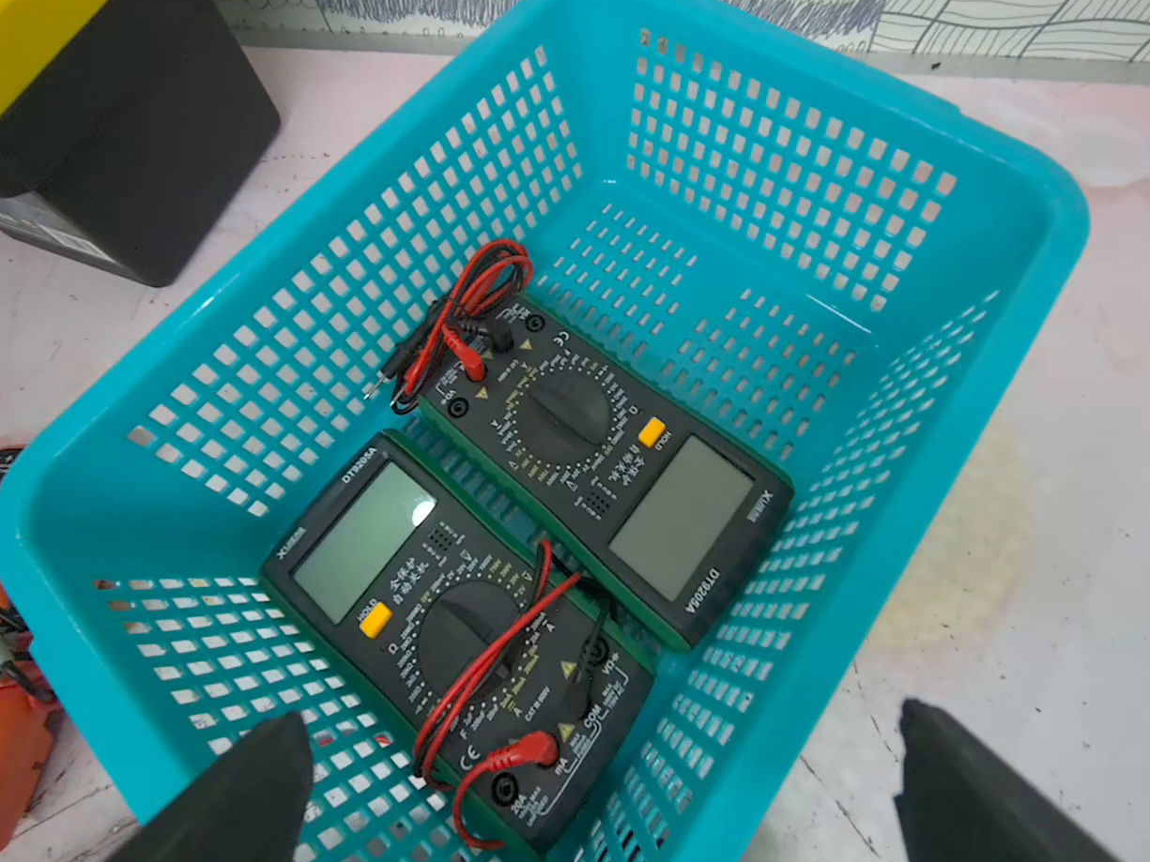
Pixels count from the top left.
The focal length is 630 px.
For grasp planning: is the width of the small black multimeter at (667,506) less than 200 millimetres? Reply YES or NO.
YES
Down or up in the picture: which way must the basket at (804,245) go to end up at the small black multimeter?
down
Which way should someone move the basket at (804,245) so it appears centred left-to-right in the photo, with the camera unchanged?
left
